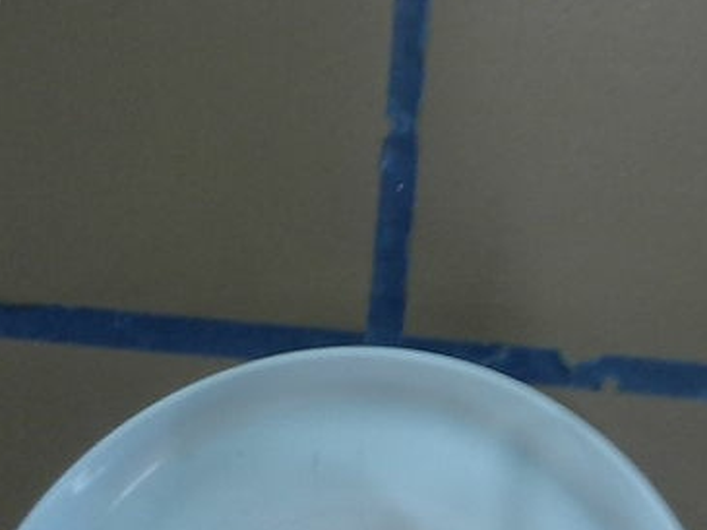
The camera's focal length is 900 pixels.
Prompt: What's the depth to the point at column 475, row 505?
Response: 23.0 cm

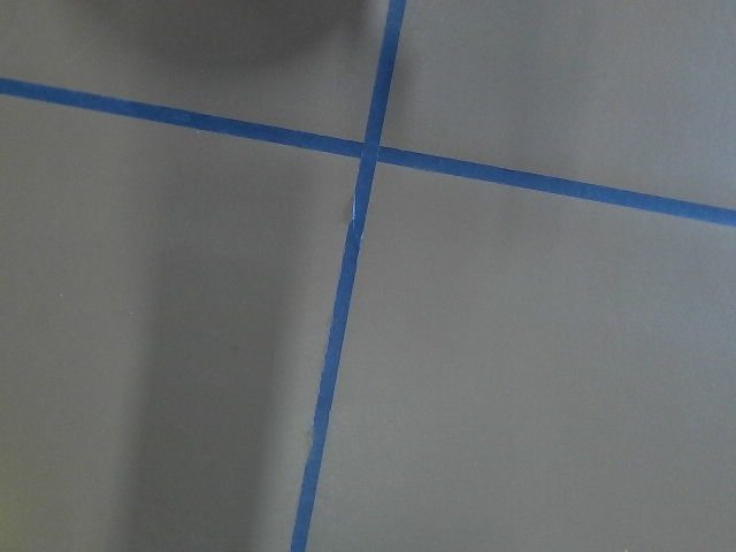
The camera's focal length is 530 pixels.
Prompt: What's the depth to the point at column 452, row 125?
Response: 33.3 cm

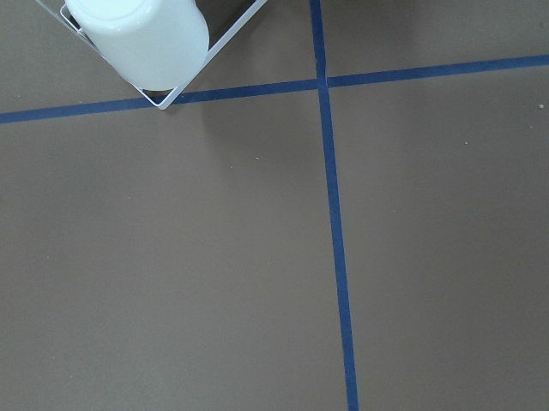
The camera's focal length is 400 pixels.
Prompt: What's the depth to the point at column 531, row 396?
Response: 36.9 cm

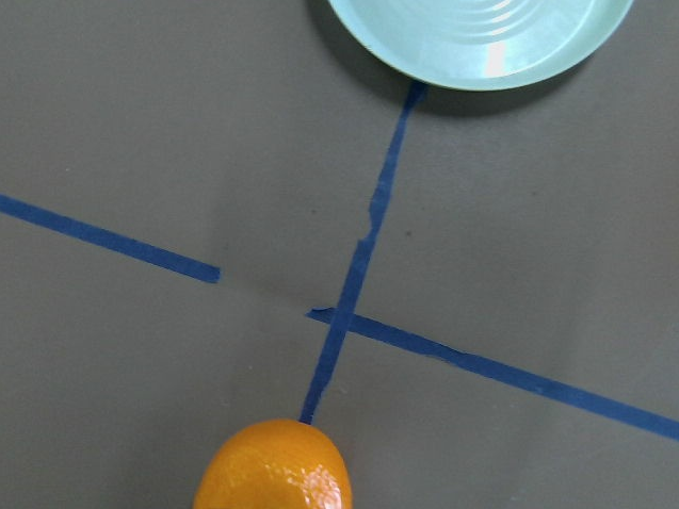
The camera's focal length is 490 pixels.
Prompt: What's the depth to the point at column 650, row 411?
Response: 26.7 cm

